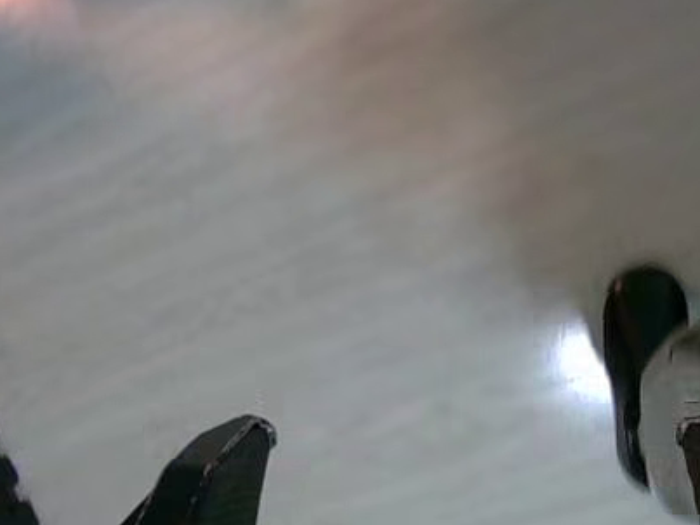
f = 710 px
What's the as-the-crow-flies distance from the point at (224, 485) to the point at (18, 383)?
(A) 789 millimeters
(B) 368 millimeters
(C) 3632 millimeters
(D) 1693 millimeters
A

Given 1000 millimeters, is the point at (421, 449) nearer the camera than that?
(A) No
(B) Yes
B

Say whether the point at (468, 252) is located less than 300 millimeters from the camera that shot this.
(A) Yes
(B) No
B

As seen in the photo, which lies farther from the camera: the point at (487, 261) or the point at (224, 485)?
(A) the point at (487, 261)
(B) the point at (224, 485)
A

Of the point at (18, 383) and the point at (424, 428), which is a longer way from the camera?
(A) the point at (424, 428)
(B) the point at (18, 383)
B

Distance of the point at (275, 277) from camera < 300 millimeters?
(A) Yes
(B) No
B

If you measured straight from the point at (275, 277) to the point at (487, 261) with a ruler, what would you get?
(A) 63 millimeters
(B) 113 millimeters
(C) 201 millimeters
C

